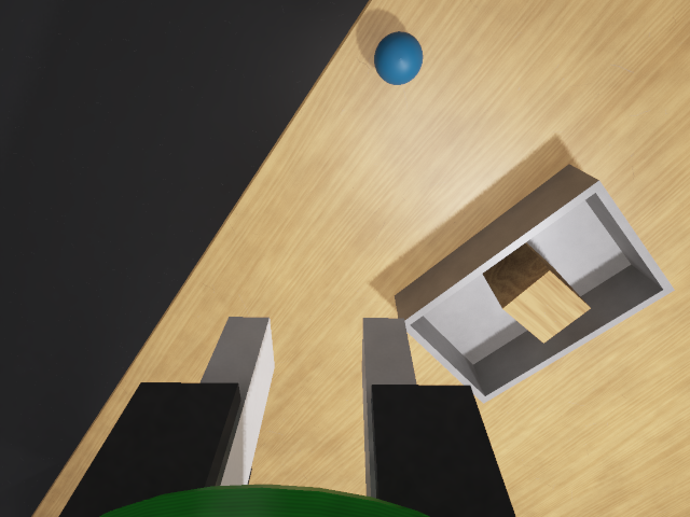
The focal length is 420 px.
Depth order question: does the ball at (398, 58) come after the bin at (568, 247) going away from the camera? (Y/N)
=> N.
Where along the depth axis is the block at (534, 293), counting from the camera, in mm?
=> 373 mm.
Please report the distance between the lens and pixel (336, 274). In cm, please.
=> 45.8 cm.
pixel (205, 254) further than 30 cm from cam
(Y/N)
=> Y.
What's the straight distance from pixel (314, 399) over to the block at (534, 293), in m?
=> 0.309 m.
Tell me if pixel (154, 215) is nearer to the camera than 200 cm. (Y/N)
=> Y.
